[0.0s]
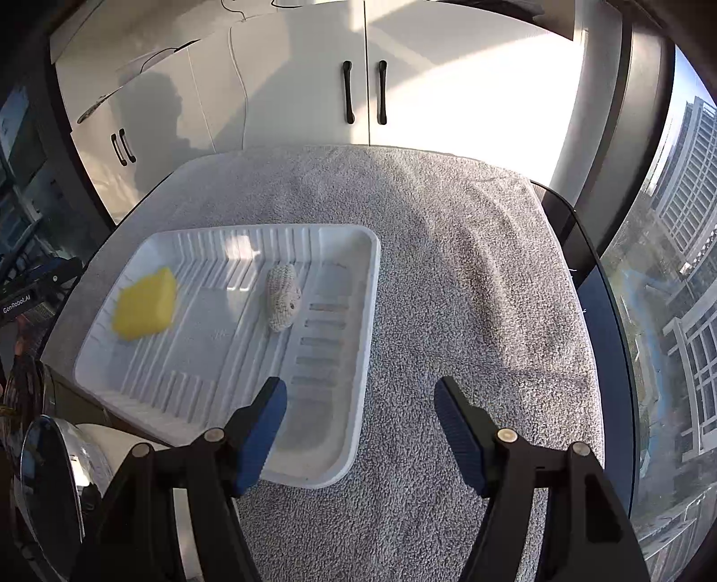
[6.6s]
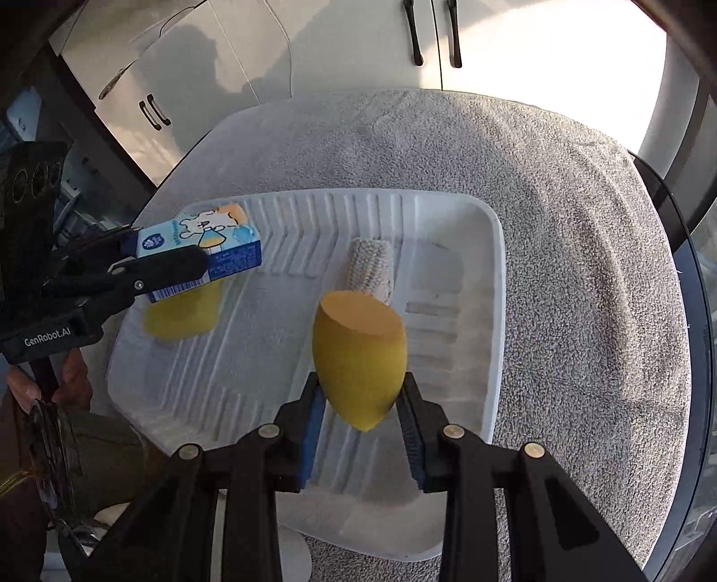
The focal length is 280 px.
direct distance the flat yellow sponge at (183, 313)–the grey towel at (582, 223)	30.7 centimetres.
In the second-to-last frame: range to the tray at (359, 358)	15.5 centimetres.
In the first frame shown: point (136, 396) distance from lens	16.9 centimetres.
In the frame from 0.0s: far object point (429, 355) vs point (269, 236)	Point (269, 236).
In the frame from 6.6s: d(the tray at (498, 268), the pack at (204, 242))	15.5 centimetres.
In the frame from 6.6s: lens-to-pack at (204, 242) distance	12.9 centimetres.
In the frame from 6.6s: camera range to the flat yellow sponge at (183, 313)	16.8 centimetres.
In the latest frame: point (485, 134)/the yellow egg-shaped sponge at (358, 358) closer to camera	The yellow egg-shaped sponge at (358, 358).
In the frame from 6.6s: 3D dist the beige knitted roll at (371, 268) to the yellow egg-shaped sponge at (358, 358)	7.8 centimetres.
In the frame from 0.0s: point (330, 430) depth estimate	16.0 centimetres.
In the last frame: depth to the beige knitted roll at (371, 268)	16.1 centimetres.
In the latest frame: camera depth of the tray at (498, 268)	12.4 centimetres.
